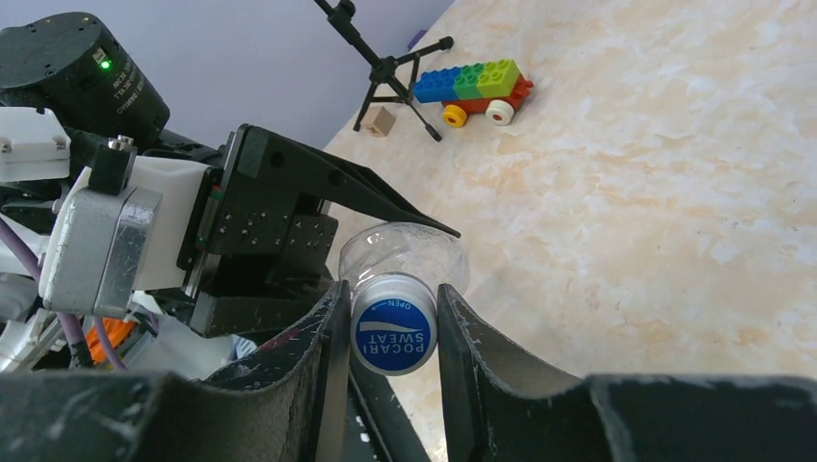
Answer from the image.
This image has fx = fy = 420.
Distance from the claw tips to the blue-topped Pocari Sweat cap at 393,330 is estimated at 0.019 meters.
